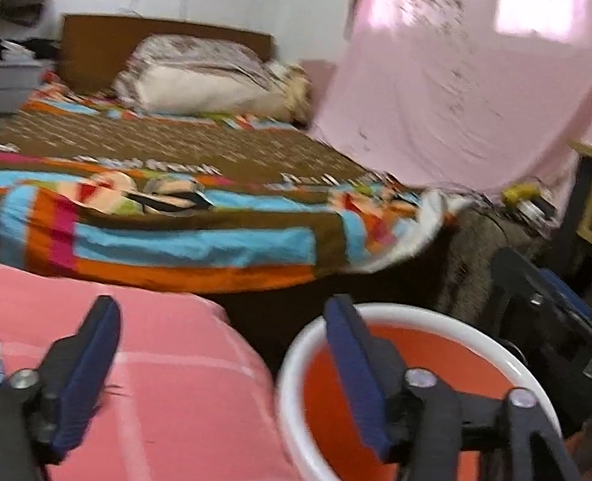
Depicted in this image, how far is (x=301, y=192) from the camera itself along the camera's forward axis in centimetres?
92.3

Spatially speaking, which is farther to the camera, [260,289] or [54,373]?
[260,289]

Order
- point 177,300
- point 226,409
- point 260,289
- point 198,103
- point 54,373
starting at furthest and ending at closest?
point 198,103, point 260,289, point 177,300, point 226,409, point 54,373

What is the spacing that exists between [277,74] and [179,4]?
827 mm

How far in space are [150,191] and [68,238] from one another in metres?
0.29

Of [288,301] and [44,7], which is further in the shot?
[44,7]

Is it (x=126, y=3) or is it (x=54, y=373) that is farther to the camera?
(x=126, y=3)

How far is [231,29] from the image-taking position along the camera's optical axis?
7.104 ft

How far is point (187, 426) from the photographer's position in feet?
0.62

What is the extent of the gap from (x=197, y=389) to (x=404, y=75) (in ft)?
4.71

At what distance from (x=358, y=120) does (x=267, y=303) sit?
117.0 cm

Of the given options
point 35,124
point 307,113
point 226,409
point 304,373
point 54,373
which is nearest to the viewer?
point 54,373

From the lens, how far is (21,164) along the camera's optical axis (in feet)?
2.21

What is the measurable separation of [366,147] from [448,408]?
1.52 metres

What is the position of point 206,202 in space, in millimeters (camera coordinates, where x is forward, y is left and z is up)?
(747, 182, 77)

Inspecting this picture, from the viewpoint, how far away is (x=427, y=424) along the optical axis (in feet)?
0.23

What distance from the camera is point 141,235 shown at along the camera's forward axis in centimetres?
53.6

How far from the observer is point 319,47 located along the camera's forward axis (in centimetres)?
193.8

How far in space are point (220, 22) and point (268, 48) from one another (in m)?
0.37

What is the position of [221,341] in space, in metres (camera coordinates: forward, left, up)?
(0.290, 0.057, -0.081)

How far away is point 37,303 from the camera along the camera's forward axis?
8.68 inches

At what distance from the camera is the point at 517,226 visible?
29.11 inches

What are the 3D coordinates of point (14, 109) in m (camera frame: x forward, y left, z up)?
(1.467, 1.434, 0.675)
